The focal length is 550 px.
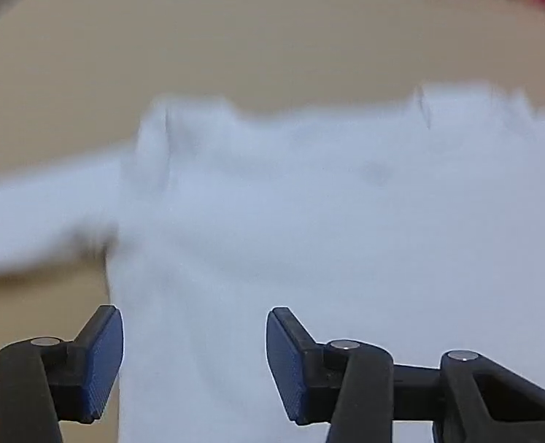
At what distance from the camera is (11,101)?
645 mm

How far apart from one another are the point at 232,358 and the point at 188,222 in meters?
0.13

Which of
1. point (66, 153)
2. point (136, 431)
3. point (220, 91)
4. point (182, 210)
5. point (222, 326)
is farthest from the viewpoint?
point (220, 91)

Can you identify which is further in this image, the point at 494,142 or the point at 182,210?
the point at 494,142

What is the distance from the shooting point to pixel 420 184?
46.9 cm

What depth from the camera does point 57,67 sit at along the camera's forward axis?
744 millimetres

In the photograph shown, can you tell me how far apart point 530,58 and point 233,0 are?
582 millimetres

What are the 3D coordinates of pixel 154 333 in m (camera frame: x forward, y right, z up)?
(0.334, -0.073, -0.071)

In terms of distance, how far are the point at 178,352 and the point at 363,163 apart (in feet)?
0.83

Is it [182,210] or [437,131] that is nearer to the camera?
[182,210]

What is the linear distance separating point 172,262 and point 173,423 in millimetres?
130

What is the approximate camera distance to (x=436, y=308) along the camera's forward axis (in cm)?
35.8

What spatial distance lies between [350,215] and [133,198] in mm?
177

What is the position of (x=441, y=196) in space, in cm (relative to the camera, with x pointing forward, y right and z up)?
(45.6, 14.6, 2.0)

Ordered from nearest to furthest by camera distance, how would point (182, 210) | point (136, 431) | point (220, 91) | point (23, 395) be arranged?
point (23, 395), point (136, 431), point (182, 210), point (220, 91)

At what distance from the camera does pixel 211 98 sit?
640 millimetres

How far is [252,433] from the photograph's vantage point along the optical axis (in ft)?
0.92

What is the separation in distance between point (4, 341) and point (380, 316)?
24.8cm

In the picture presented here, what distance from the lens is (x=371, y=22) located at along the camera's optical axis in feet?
2.98

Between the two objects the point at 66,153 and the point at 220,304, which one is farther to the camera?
the point at 66,153

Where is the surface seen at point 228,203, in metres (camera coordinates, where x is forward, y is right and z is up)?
(0.436, -0.035, 0.014)

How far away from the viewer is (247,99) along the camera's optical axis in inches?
24.88

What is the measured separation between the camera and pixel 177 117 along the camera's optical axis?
531 mm
